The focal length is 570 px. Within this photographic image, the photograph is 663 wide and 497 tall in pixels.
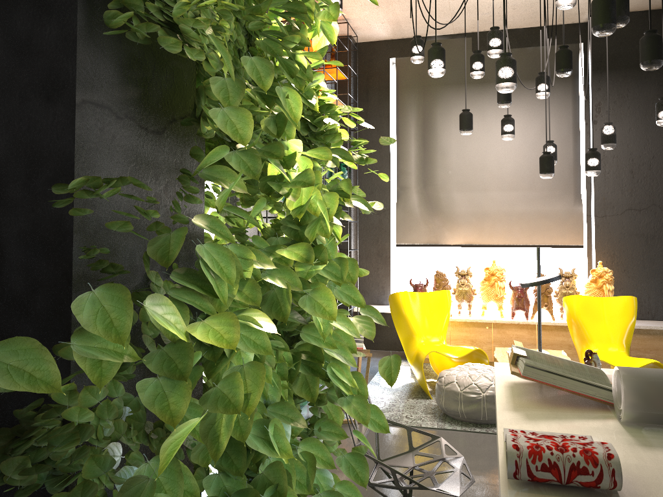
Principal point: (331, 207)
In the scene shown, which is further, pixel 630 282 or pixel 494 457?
pixel 630 282

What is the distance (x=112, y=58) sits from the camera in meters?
1.11

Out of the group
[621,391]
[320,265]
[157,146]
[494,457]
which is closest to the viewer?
[320,265]

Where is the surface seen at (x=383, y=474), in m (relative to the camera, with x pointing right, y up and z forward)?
(0.32, -1.65, 3.53)

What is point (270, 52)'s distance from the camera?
134 cm

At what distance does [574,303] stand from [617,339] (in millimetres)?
469

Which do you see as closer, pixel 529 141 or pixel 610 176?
pixel 610 176

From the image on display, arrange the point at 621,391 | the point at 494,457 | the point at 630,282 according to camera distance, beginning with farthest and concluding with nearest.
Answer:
1. the point at 630,282
2. the point at 494,457
3. the point at 621,391

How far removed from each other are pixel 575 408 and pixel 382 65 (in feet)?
18.8

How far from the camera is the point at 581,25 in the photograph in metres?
6.72

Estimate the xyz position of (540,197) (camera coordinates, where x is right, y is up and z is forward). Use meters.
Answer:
(2.46, 0.11, 6.76)

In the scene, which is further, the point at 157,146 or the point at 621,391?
the point at 621,391

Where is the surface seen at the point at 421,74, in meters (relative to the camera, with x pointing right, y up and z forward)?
(1.13, 1.67, 7.18)

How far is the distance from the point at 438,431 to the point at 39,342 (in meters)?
4.17

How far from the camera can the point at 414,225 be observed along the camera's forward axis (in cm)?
713

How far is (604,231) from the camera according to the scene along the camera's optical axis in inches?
250

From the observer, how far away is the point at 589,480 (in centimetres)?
146

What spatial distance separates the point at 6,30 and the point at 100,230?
41 cm

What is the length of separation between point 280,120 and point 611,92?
622cm

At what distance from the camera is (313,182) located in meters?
1.03

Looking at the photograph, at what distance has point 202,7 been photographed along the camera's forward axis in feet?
3.08

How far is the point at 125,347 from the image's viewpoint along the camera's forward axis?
0.67 meters

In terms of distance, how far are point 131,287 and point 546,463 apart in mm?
1138
